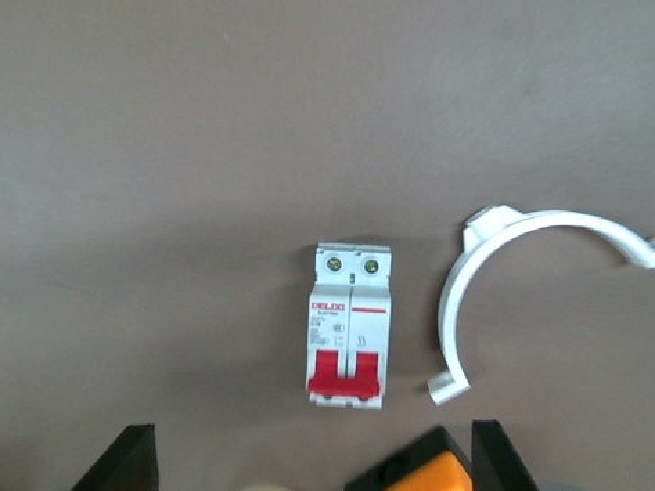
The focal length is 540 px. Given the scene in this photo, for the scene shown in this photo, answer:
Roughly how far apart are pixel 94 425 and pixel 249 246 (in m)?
0.143

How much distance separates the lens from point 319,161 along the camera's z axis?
0.943 ft

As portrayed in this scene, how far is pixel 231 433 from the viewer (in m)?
0.315

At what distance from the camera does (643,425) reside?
11.59 inches

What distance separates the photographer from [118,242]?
30.3 cm

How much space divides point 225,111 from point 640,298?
0.247 m

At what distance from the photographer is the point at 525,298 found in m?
0.289

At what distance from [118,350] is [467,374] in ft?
0.654

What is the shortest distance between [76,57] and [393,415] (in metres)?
0.263

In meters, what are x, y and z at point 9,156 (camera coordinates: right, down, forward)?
(-0.176, -0.049, 0.301)

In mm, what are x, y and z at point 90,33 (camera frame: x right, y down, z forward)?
(-126, -113, 288)

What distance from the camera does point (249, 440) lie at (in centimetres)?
31.5

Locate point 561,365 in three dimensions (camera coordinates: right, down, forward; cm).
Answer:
(13.0, 6.7, 29.3)

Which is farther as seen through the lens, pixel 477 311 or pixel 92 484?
pixel 477 311

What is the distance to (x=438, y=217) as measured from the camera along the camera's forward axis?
287mm

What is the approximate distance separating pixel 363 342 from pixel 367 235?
0.075 m

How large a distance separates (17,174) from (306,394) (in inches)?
8.01

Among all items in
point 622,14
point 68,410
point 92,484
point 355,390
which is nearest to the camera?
point 92,484

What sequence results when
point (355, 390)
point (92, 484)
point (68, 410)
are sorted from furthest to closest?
1. point (68, 410)
2. point (355, 390)
3. point (92, 484)

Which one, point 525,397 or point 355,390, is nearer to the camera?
point 355,390

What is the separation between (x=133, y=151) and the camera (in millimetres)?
295

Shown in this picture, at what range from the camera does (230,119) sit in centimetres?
28.8

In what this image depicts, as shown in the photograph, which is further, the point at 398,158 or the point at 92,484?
the point at 398,158
